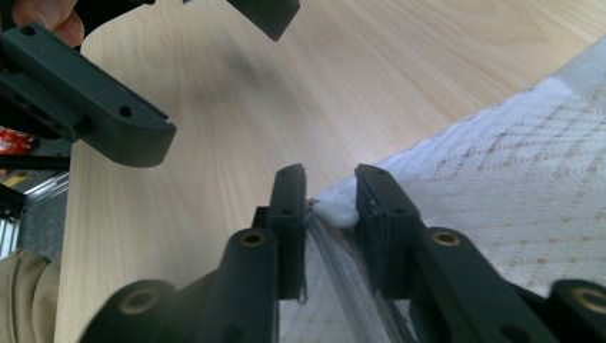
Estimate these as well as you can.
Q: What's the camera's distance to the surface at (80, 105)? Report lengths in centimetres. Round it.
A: 7 centimetres
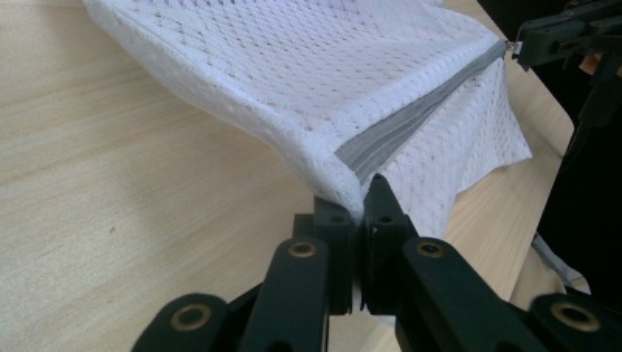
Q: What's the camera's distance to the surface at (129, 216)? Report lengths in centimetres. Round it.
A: 13 centimetres
